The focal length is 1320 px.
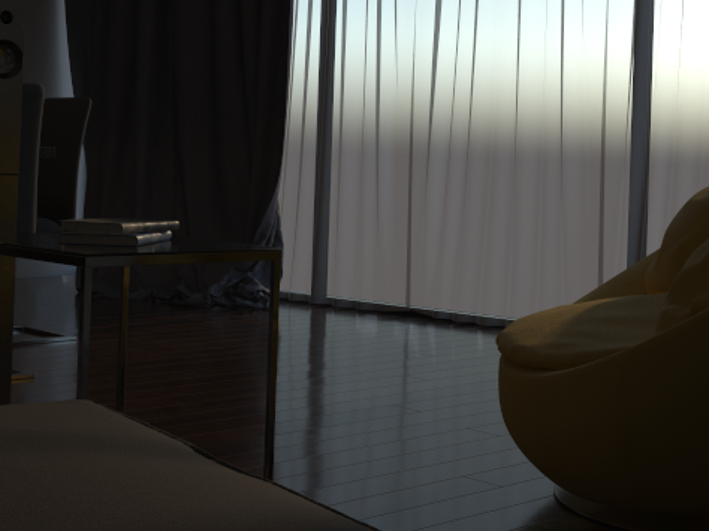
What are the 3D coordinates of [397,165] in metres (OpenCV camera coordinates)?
(0.21, -0.49, 6.41)

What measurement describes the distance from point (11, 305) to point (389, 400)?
1316 mm

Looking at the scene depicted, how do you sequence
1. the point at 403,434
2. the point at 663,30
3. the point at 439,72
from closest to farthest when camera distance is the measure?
the point at 403,434
the point at 663,30
the point at 439,72

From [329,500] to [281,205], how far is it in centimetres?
403

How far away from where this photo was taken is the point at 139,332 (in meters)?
5.67

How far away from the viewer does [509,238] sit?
5969 mm

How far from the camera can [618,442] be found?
2415 millimetres

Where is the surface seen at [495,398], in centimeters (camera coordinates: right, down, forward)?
(46, 43, 426)

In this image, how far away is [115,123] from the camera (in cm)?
740

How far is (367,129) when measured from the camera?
6.49 metres

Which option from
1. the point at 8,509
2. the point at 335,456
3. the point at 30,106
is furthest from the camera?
the point at 30,106

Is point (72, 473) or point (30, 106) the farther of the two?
point (30, 106)

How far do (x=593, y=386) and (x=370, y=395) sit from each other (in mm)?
1906

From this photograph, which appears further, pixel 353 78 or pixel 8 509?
pixel 353 78

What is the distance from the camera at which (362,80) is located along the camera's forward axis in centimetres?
656

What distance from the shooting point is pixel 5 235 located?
2976mm

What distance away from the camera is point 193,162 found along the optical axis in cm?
712

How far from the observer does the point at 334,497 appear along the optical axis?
119 inches

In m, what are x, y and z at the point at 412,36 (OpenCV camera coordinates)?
(0.28, -1.10, 6.27)

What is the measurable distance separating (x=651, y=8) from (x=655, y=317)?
2.91m

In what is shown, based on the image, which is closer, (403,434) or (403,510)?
(403,510)

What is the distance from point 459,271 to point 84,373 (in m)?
3.70

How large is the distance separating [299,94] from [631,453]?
467 centimetres
